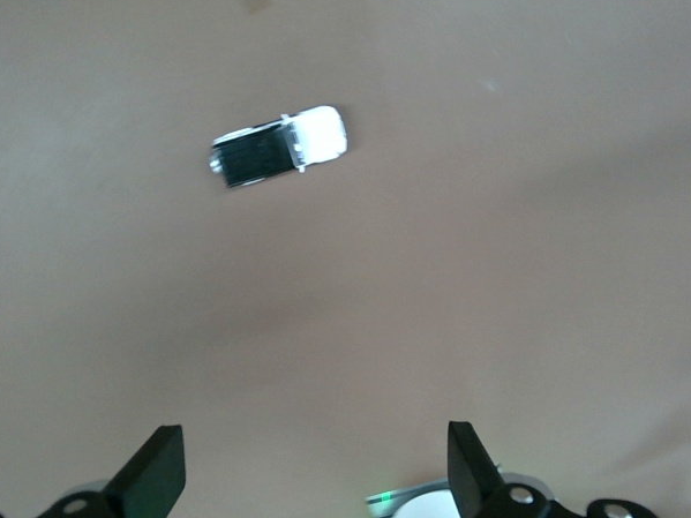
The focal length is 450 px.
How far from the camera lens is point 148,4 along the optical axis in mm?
417

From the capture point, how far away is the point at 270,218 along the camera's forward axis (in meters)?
0.49

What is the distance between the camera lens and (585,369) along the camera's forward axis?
1.848 ft

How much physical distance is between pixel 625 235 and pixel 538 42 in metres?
0.24

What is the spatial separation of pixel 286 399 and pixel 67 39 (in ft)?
1.50

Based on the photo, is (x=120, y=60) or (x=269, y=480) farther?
(x=269, y=480)

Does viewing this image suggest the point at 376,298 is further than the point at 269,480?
No

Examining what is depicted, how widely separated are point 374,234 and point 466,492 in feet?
1.27

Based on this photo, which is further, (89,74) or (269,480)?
(269,480)

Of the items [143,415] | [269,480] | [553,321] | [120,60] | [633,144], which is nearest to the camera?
[120,60]

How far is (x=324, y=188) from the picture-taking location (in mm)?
481

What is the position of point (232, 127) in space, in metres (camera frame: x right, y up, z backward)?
(-0.116, 0.134, -0.458)

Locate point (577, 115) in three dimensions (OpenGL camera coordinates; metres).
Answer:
(0.238, 0.147, -0.456)

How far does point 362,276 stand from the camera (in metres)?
0.52

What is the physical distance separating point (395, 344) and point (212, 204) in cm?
26.9

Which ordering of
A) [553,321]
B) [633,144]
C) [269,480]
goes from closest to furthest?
[633,144] → [553,321] → [269,480]

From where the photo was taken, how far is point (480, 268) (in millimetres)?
513

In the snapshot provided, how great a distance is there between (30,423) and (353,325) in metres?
0.45

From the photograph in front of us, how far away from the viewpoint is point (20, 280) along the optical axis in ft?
1.68

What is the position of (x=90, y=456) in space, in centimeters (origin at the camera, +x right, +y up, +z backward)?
(-34.7, -26.8, -59.9)

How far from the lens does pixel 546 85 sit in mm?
446

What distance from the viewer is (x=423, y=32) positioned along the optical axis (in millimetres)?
429

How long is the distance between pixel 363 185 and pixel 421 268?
11.7cm
